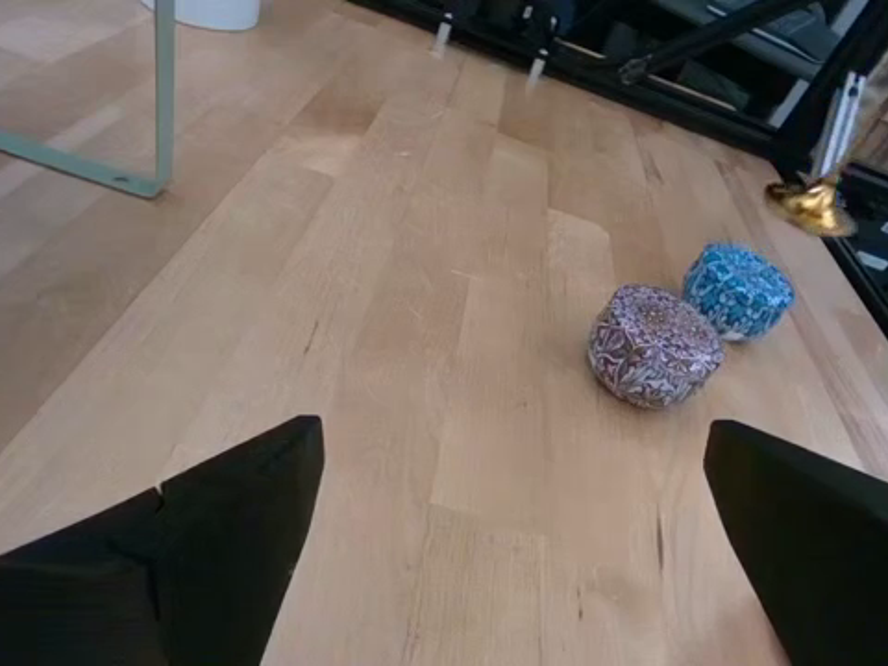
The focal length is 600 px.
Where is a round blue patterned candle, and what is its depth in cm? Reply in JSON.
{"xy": [737, 287], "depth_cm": 36.7}
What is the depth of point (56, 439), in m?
0.202
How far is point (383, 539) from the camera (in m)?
0.214
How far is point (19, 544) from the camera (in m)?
0.176
